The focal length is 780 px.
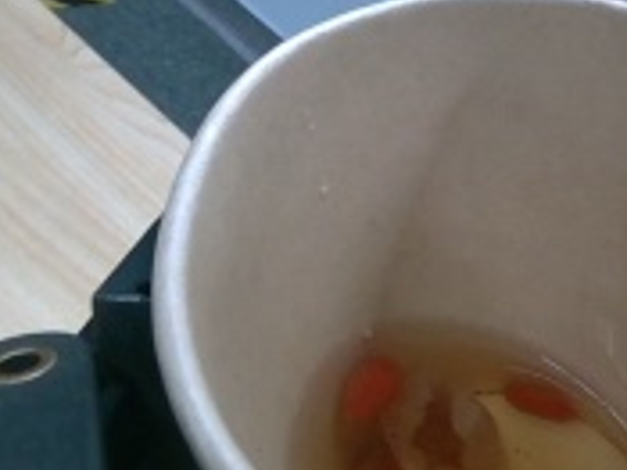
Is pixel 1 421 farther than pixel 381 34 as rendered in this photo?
No

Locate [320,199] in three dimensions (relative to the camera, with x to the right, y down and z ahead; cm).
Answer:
(0.1, -0.5, 9.8)

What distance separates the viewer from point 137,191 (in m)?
0.444

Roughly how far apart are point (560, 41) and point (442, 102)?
0.018 meters

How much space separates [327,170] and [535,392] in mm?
58

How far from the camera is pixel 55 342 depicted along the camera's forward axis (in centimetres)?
7.4

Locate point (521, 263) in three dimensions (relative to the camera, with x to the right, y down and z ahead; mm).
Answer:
(33, 5, 122)

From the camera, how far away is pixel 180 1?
5.930 feet

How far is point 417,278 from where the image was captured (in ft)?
0.407

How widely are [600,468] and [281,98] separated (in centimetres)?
7.7

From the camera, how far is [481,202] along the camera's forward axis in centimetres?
11.7

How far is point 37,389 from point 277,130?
36 millimetres

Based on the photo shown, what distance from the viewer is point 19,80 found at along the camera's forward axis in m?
0.472

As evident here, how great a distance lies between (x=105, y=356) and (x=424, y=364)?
66mm

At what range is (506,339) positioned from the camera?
13.0 cm

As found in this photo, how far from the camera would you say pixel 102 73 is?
0.504m

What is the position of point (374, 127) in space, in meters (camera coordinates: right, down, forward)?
(0.008, -0.014, 0.098)

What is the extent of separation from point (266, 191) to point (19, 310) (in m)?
0.303

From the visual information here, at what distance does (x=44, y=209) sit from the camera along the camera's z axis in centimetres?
41.1
